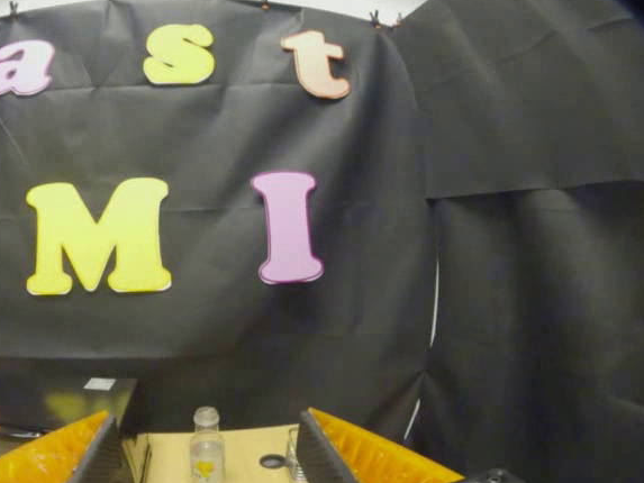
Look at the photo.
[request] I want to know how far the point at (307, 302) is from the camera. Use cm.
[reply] 89.5
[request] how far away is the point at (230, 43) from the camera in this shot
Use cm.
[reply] 89.5
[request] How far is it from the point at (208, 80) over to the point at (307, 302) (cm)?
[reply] 71.8
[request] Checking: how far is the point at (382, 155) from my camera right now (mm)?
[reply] 1029
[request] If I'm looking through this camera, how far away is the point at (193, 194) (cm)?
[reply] 81.7
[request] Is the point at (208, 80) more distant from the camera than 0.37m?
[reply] yep
